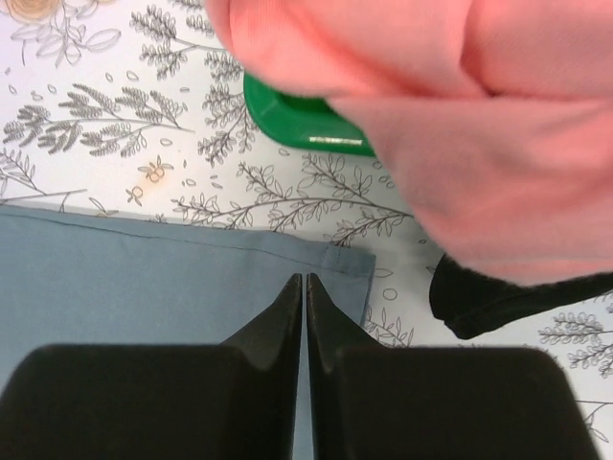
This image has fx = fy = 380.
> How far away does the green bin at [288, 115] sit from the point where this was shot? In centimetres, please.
11.3cm.
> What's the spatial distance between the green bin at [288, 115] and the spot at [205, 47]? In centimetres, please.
9.4cm.
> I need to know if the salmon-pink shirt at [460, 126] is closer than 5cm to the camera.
No.
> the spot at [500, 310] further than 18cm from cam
No.
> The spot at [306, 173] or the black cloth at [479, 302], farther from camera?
The spot at [306, 173].
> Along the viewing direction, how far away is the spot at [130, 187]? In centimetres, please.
19.4cm.
